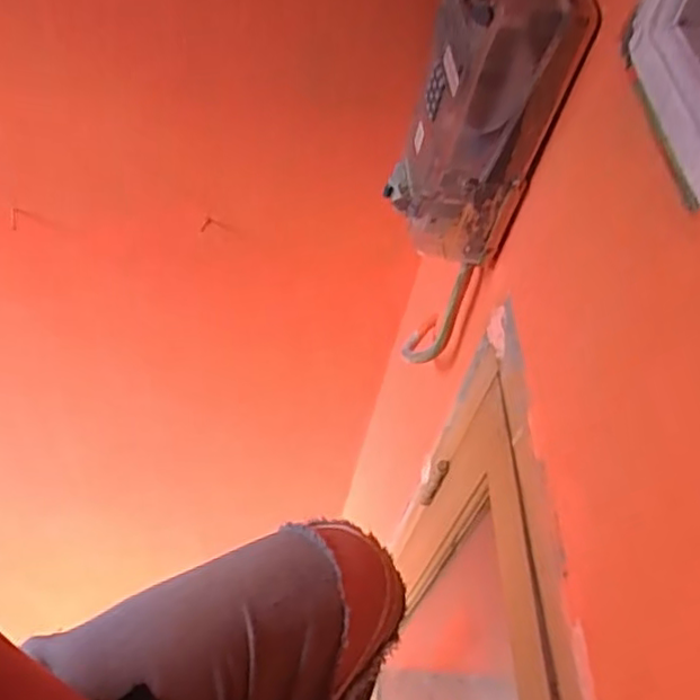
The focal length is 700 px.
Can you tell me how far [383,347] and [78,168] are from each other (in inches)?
19.86

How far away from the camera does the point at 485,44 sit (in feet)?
1.542

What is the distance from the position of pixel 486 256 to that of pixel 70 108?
45.4cm

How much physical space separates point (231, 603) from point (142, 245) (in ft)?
1.964

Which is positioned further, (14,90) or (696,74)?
(14,90)

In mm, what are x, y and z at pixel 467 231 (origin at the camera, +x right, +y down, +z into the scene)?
(94, -95, 579)

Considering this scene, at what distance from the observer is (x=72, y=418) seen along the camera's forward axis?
1.167 metres

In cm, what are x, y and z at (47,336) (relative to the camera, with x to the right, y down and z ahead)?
(-45.5, -2.1, 103.0)

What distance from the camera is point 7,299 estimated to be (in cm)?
96.3

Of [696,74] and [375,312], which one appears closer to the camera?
[696,74]

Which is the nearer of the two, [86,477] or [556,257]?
[556,257]

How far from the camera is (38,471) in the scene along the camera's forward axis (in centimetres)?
122.7

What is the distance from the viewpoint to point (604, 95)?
1.457 ft

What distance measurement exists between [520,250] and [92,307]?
65.8 cm

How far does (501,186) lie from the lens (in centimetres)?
54.1

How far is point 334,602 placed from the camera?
43.4 cm

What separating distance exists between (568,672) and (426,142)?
0.391 meters

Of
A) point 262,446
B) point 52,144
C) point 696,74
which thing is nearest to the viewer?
point 696,74

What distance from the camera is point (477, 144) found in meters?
0.523

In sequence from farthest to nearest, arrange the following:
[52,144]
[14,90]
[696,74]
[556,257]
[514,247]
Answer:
[52,144] → [14,90] → [514,247] → [556,257] → [696,74]

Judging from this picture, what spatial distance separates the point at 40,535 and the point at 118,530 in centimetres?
14.8

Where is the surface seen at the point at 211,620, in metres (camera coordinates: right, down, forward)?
(-0.082, 0.159, 0.405)

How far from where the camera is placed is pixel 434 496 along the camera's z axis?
731 mm
